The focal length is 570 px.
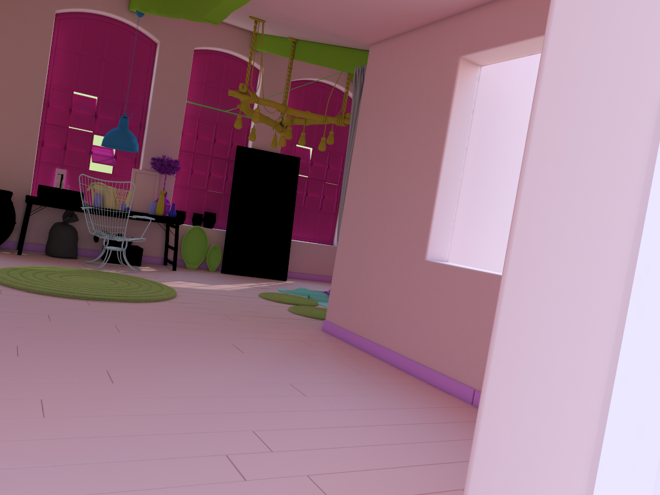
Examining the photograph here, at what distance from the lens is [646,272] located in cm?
81

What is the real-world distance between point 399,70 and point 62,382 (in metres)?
3.83

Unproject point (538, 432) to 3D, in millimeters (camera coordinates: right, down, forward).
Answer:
(328, 280, 899)

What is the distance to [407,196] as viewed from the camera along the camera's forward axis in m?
4.93

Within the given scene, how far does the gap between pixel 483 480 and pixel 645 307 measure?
15.8 inches

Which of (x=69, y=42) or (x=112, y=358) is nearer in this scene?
(x=112, y=358)

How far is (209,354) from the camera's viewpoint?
13.7 feet

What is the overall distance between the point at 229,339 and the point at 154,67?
606 cm

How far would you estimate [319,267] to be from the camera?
10933 mm

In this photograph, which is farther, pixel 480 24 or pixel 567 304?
pixel 480 24

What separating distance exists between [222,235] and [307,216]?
5.90 ft

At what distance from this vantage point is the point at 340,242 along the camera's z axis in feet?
19.0

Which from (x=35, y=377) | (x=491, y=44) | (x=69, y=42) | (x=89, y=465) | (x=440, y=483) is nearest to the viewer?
(x=89, y=465)

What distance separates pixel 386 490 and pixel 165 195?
742 cm

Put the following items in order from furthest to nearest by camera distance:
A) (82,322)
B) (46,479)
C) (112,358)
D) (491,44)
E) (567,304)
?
1. (82,322)
2. (491,44)
3. (112,358)
4. (46,479)
5. (567,304)

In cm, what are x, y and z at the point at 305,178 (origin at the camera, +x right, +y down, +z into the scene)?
(-47, -143, 1079)

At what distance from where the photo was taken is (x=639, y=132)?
0.81 meters

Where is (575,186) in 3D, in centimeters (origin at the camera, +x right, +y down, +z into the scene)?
(38, -11, 89)

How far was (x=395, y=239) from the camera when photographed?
500cm

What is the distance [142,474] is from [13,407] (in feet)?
2.90

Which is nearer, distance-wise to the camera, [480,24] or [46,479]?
[46,479]

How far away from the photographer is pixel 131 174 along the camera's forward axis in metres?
9.04

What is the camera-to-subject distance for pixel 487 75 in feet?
15.8
